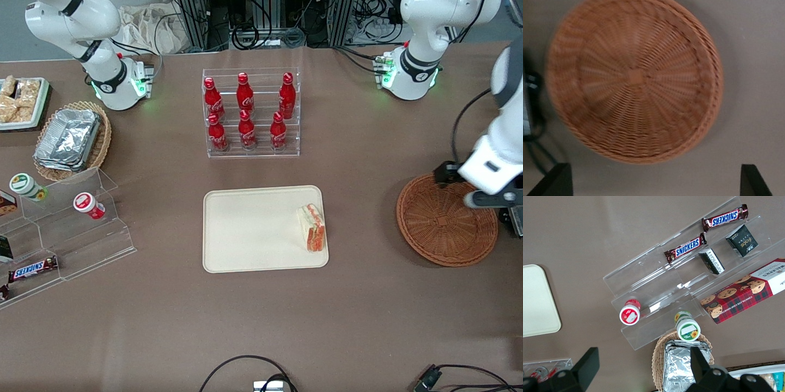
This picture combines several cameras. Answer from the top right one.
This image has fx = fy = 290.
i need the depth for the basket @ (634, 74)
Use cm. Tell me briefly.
Depth: 51.0 centimeters.

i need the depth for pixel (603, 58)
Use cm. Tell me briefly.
Depth: 51.2 centimeters.

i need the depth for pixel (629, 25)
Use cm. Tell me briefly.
Depth: 48.3 centimeters.

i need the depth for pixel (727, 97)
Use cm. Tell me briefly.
Depth: 50.3 centimeters.

